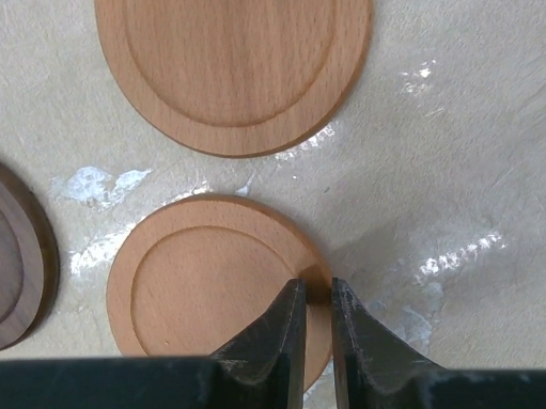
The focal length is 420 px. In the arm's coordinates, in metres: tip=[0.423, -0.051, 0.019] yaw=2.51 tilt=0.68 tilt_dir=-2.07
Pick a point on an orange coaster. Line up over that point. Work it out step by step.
Orange coaster: at (237, 65)
Going straight down, the gripper lands at: (320, 286)
Gap right in the image ≈ -0.026 m
Gap up in the image ≈ 0.075 m
Image right, in the arm's axes = (cos(yaw), sin(yaw)) = (cos(2.51), sin(2.51)) = (-0.807, 0.590)
Image up, in the arm's axes = (-sin(yaw), cos(yaw)) = (-0.590, -0.807)
Move = gap right × image right + gap up × image up = -0.026 × (-0.807, 0.590) + 0.075 × (-0.590, -0.807) = (-0.023, -0.076) m
Target = tip + move = (0.423, -0.051) + (-0.023, -0.076) = (0.400, -0.127) m
Distance to move = √((-0.023)² + (-0.076)²) = 0.079 m
Lined up before moving (within 0.02 m)? 0.079 ≥ 0.02, so no
